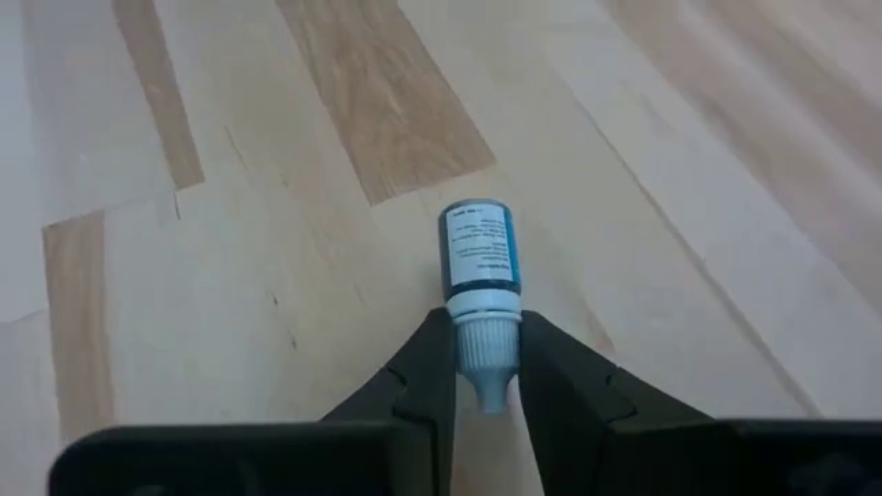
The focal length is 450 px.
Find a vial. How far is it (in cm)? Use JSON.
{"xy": [476, 232], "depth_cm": 10.4}
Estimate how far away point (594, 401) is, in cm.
6.3
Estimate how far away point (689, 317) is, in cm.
13.3
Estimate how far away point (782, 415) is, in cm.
12.2
